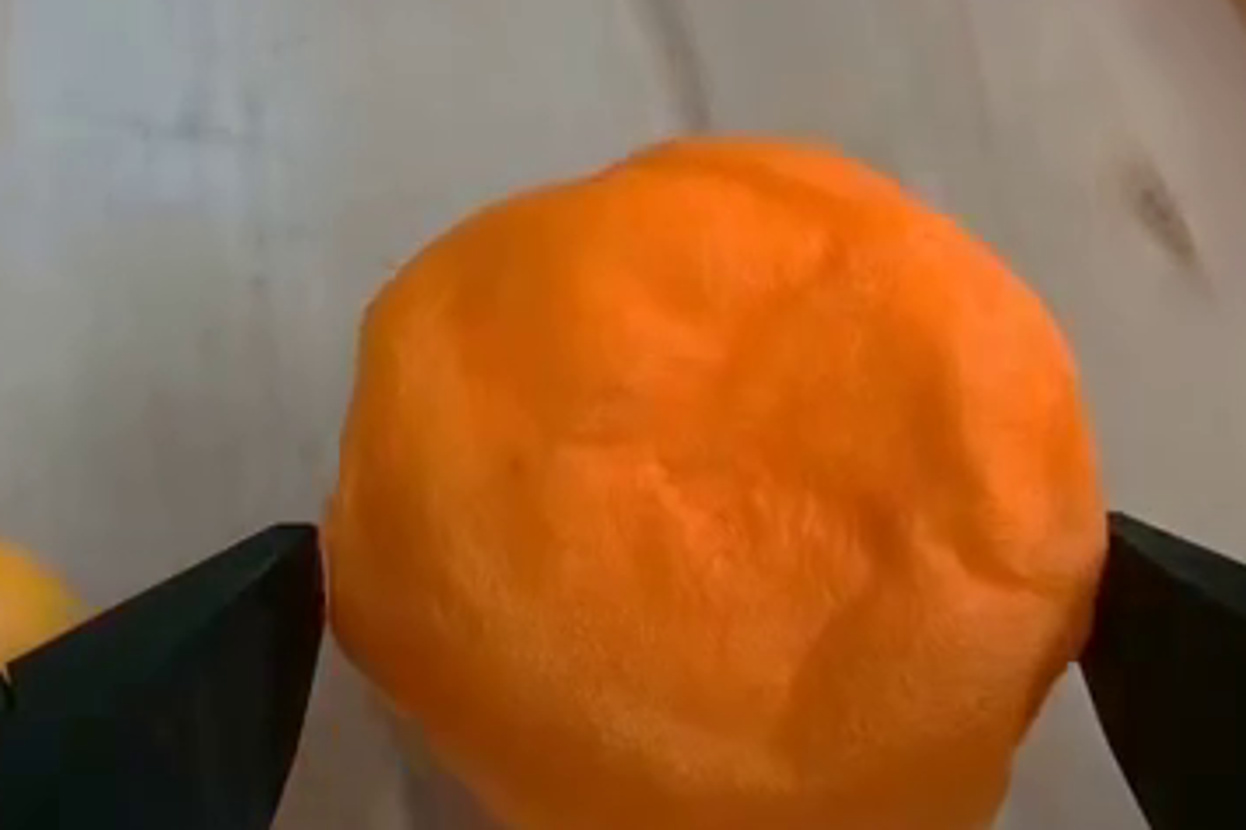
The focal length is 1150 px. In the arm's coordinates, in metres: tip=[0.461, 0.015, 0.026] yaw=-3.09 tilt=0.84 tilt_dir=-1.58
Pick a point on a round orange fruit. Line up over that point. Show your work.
Round orange fruit: at (719, 516)
Where the gripper would land: (722, 581)
Error right in the picture ≈ -0.004 m
Error up in the picture ≈ -0.002 m
Picture right, in the arm's axes = (cos(yaw), sin(yaw)) = (cos(-3.09), sin(-3.09)) = (-0.999, -0.052)
Picture up, in the arm's axes = (-sin(yaw), cos(yaw)) = (0.052, -0.999)
Move = error right * picture right + error up * picture up = -0.004 * (-0.999, -0.052) + (-0.002) * (0.052, -0.999) = (0.004, 0.002) m
Target = tip + move = (0.461, 0.015) + (0.004, 0.002) = (0.465, 0.017) m
Length of the move = sqrt(0.004^2 + 0.002^2) = 0.004 m
Lined up to begin with (within 0.02 m)? 0.004 < 0.02, so yes
